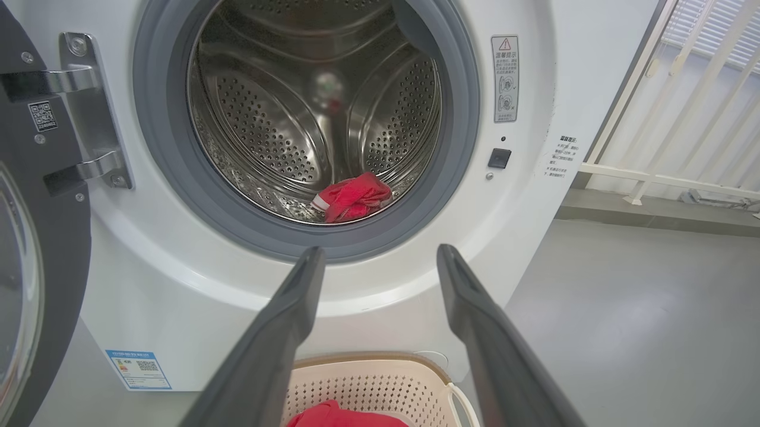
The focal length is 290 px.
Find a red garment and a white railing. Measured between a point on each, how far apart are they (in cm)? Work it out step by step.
Red garment: at (354, 197), depth ≈ 40.1 cm
White railing: at (679, 135), depth ≈ 132.2 cm
Offset in the image plane ≈ 151.7 cm
Depth offset = 132.2 − 40.1 = 92.1 cm
Distance = √(offset in the image plane² + depth offset²) = √(151.7² + 92.1²) = 177.5 cm
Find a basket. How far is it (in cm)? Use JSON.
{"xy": [392, 384], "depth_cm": 45.4}
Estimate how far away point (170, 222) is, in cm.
30.9
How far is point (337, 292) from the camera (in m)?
0.39
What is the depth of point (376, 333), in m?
0.42
